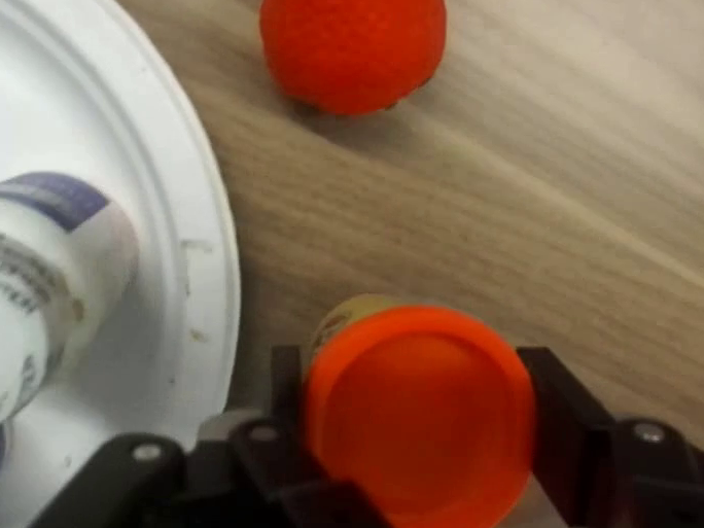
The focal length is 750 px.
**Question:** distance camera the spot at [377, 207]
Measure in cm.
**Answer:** Depth: 22.7 cm.

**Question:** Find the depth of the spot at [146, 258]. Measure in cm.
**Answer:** The camera is 20.8 cm from the spot at [146, 258].

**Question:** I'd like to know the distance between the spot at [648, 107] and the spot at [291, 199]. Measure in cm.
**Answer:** Somewhere around 10.6 cm.

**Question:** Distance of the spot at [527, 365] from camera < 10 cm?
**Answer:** no

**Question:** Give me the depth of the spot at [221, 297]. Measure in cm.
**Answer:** The depth is 20.5 cm.

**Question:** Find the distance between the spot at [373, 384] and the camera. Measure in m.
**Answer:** Roughly 0.158 m.

